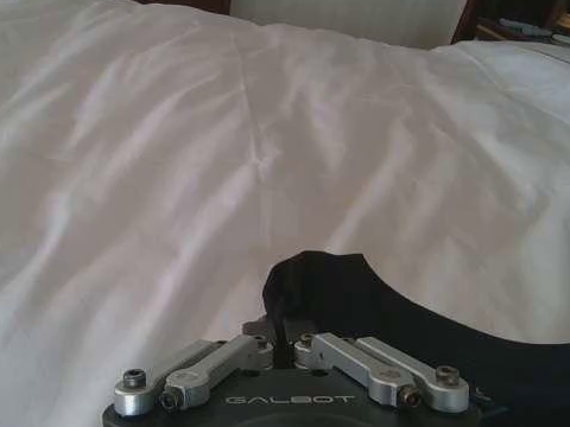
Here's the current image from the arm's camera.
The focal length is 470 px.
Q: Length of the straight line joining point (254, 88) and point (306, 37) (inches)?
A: The distance is about 16.7 inches.
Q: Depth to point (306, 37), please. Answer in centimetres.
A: Roughly 107.7 centimetres.
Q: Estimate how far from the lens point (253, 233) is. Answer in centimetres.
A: That's 41.9 centimetres.
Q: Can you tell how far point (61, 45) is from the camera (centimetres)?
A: Somewhere near 73.2 centimetres.
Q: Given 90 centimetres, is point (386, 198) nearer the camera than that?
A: yes
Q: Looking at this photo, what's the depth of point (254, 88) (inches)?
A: The depth is 28.4 inches.
